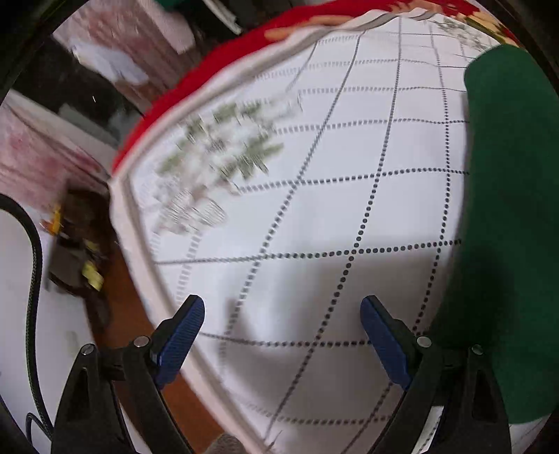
the surface at (276,148) z-depth = 168 millimetres
the surface at (408,164) z-depth = 129 millimetres
the surface at (408,284) z-depth = 110 millimetres
the surface at (421,303) z-depth = 104 millimetres
the surface at (372,189) z-depth = 133 millimetres
the surface at (339,178) z-depth = 143 millimetres
